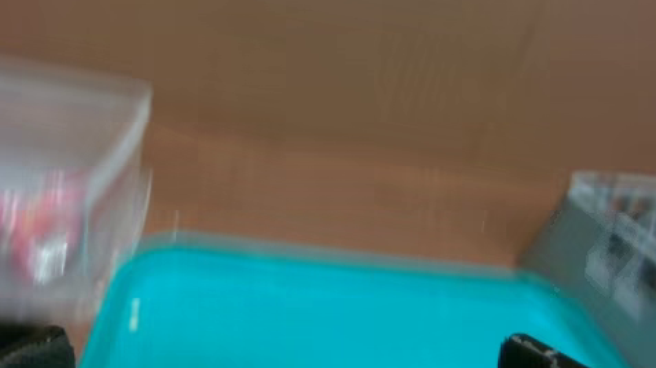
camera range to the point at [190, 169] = 51.2 centimeters.
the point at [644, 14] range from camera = 59.9 centimeters.
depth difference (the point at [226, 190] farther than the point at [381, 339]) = 13.8 centimeters.
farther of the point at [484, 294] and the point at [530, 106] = The point at [530, 106].
